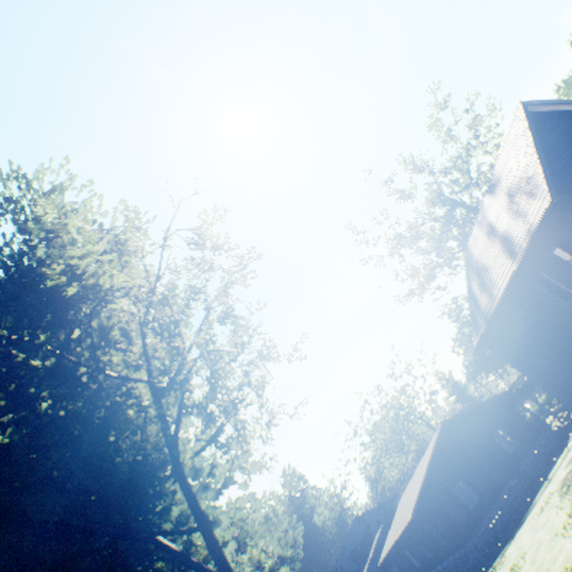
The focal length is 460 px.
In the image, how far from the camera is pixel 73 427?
14981 mm

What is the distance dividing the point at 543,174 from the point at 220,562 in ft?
59.4

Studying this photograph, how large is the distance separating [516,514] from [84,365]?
23741mm

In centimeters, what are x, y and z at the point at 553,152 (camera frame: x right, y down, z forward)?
(1163, -580, 1848)

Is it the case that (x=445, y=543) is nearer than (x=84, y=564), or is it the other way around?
(x=84, y=564)

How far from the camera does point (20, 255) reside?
2624 centimetres

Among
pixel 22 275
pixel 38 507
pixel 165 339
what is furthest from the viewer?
pixel 22 275

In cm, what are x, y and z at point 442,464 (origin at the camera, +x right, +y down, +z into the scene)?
(1111, 1228, 3255)

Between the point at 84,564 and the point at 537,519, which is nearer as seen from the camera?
the point at 537,519

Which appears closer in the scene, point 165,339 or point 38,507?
point 38,507

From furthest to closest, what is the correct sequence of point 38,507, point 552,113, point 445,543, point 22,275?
point 445,543
point 22,275
point 552,113
point 38,507

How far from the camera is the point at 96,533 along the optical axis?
18086mm

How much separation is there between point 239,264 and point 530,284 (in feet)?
42.1

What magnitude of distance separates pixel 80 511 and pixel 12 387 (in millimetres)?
8172

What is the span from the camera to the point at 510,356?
2337 centimetres

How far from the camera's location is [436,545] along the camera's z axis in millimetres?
33602

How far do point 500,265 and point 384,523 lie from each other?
4013 cm

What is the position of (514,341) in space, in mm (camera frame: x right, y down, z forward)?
(11543, 2678, 22410)

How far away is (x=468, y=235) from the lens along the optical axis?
96.6 ft

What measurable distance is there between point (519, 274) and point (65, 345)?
71.6ft

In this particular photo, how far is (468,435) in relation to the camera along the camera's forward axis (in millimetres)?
33543

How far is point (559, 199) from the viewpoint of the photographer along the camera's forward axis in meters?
16.8

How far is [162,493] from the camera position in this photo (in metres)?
20.5
